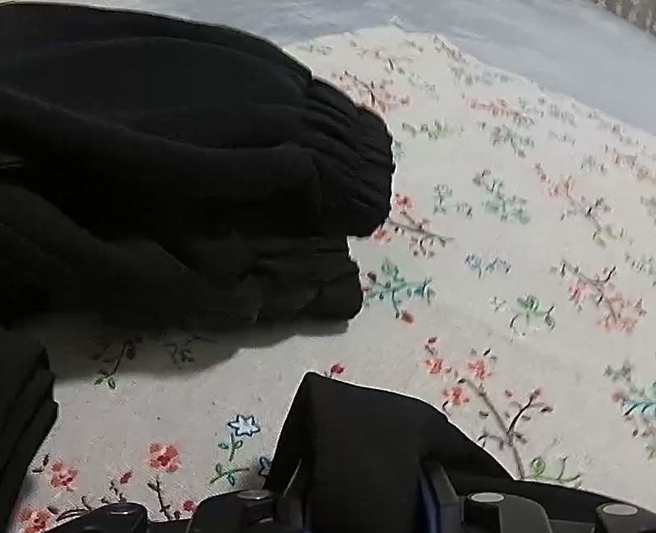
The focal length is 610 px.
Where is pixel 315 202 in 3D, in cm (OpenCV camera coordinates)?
(-0.4, -2.1, 19.9)

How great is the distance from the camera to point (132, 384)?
0.20 meters

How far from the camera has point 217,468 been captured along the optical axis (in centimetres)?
17.8

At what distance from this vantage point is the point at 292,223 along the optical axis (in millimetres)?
198

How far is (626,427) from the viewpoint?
9.37 inches

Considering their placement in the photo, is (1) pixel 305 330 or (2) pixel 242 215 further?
(1) pixel 305 330

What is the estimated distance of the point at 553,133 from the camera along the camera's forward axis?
45.9 centimetres

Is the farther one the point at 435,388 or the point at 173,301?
the point at 435,388

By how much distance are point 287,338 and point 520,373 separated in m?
0.10

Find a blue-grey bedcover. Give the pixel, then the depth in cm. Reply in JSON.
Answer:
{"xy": [592, 42], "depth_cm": 79.6}

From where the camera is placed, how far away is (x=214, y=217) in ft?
0.58

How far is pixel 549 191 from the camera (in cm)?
38.7

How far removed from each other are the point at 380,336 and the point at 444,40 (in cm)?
42.3

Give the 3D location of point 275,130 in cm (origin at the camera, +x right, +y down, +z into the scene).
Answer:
(-1.7, -4.4, 19.3)

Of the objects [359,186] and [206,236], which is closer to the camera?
[206,236]

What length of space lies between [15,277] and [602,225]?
13.43 inches

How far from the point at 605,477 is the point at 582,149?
311 mm

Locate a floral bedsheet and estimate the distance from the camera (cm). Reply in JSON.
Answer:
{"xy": [632, 278], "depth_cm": 32.8}

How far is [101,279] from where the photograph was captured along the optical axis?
15.7 cm
